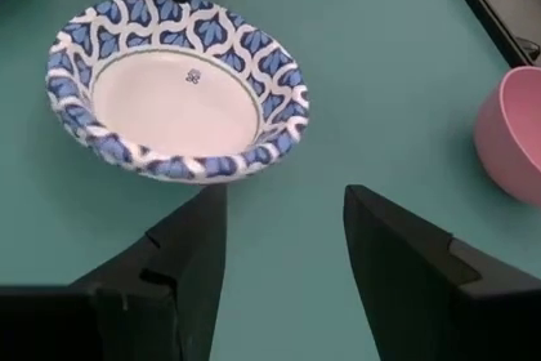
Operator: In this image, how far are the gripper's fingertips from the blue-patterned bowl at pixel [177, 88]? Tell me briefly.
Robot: Around 0.257 metres to the blue-patterned bowl at pixel [177, 88].
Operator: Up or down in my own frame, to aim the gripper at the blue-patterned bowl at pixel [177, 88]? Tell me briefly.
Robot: Move down.
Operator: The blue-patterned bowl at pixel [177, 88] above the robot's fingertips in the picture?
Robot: Yes.
